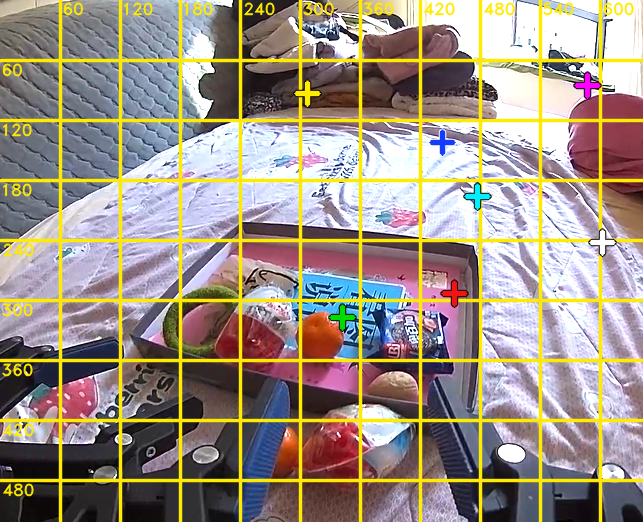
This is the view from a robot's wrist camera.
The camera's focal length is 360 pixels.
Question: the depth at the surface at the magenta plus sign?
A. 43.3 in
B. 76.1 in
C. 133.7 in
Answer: B.

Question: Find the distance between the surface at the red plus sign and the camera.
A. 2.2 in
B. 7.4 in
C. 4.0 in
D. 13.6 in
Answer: D.

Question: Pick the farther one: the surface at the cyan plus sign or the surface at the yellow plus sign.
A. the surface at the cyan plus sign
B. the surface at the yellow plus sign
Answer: B.

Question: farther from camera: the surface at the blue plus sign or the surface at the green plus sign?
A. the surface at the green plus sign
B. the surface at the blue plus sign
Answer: B.

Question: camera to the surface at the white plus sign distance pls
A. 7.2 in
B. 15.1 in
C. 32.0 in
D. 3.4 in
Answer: B.

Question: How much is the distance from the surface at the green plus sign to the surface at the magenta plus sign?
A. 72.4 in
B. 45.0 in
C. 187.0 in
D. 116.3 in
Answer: D.

